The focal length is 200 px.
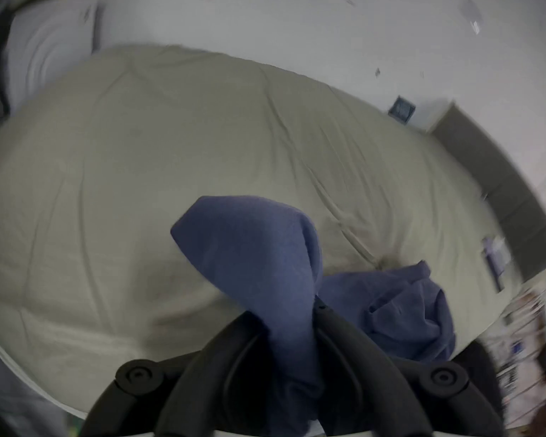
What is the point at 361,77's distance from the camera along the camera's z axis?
2.822 feet

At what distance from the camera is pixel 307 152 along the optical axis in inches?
14.81

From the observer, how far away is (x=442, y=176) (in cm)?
47.5

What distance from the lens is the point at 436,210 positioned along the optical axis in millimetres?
367

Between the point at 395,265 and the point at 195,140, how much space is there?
0.398 metres

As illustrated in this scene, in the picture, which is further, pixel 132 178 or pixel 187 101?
pixel 187 101

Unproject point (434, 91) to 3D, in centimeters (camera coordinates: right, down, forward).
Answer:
(102.6, -82.4, 83.9)

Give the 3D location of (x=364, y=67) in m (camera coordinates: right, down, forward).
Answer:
(0.478, -0.818, 0.809)

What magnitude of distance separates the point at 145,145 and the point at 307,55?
92.2 cm

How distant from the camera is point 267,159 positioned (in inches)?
13.39

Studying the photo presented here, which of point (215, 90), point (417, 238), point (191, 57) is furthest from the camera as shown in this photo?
point (191, 57)

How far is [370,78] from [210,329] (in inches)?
50.08

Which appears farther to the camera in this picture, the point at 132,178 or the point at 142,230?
the point at 132,178

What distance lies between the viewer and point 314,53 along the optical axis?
0.772m

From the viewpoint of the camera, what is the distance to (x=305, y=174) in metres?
0.336

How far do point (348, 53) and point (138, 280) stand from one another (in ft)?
3.931

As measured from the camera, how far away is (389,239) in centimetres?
29.0

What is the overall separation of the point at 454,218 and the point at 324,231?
39.3 centimetres

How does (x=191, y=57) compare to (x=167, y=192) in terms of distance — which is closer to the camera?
(x=167, y=192)

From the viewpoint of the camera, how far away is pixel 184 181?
28.2cm

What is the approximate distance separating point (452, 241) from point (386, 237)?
0.690ft

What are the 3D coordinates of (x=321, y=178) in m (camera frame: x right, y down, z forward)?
(0.083, -0.070, 0.340)

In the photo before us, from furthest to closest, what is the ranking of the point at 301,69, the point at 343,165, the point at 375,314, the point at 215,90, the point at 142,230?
1. the point at 301,69
2. the point at 215,90
3. the point at 343,165
4. the point at 142,230
5. the point at 375,314
